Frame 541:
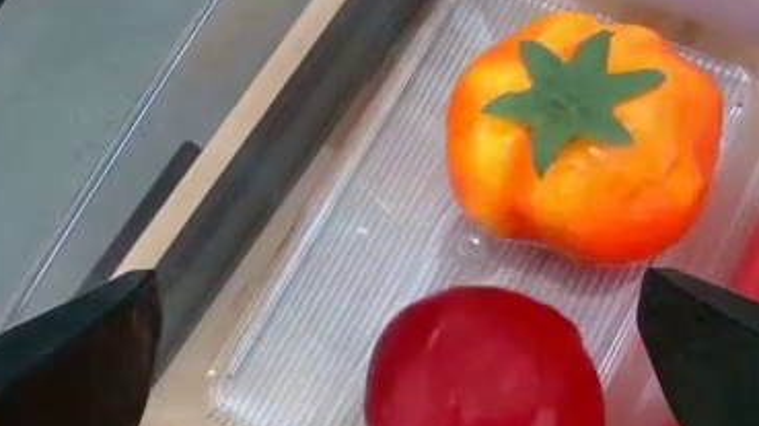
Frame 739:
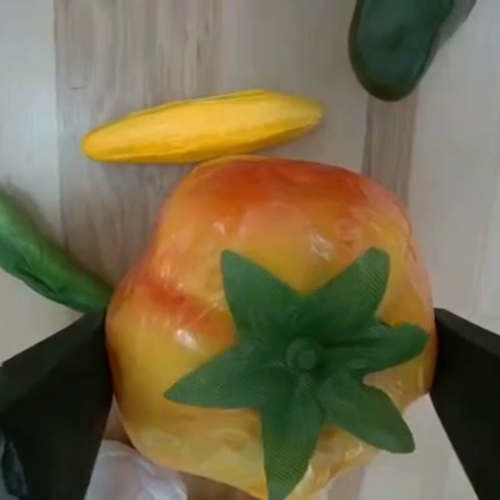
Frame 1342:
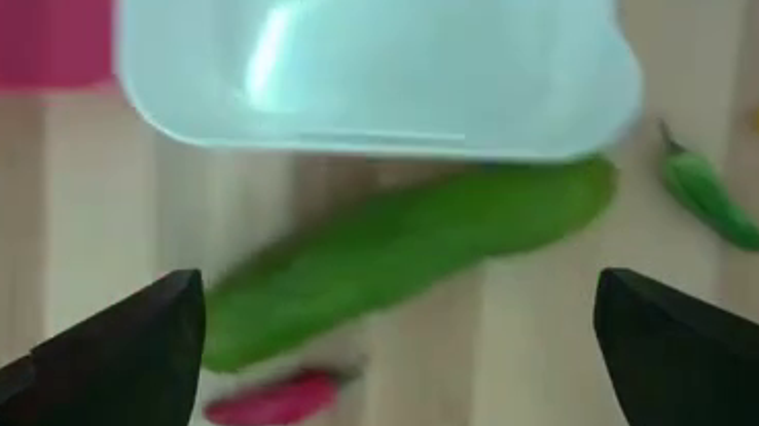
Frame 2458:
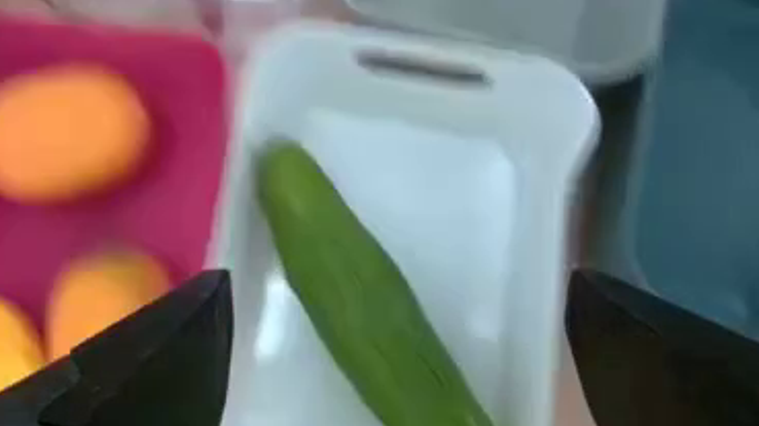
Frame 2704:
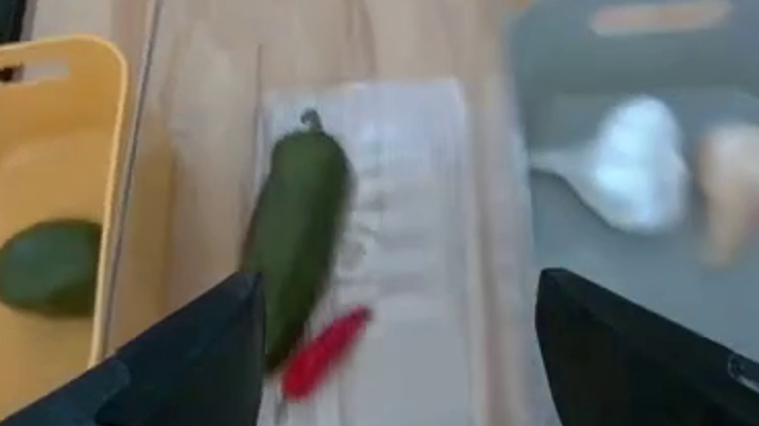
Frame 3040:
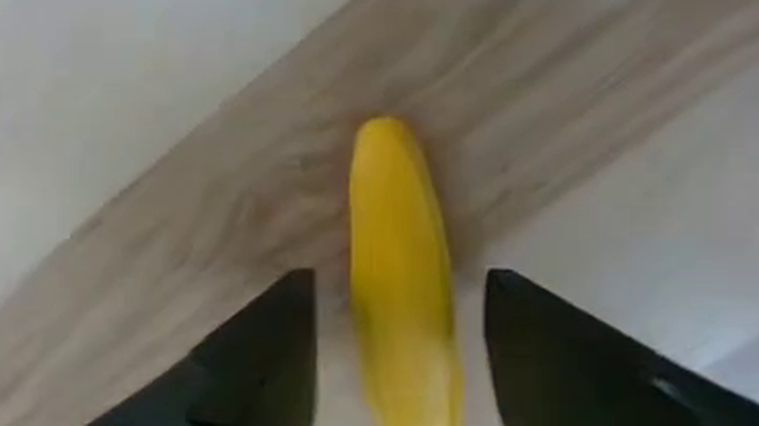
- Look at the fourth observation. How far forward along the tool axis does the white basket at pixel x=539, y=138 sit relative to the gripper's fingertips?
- about 19.1 cm
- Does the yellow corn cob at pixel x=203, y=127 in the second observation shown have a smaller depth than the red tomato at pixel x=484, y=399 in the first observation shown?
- yes
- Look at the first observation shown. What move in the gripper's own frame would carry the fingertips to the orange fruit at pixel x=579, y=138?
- 5.5 cm to the right, 0.6 cm up, 7.9 cm forward
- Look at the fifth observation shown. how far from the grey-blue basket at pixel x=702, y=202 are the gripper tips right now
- about 25.9 cm
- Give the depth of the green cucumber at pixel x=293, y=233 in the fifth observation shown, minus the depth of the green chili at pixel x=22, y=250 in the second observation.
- 19.7 cm
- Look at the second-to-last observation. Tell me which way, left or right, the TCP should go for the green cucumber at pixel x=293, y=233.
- left
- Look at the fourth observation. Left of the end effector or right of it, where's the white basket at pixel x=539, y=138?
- right
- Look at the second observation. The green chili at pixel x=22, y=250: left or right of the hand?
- left
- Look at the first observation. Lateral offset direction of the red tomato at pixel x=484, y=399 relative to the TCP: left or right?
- right
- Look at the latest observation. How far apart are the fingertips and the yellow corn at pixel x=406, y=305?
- about 0.8 cm
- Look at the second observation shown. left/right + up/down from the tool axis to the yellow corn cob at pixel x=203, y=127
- 1.7 cm to the left, 4.7 cm up
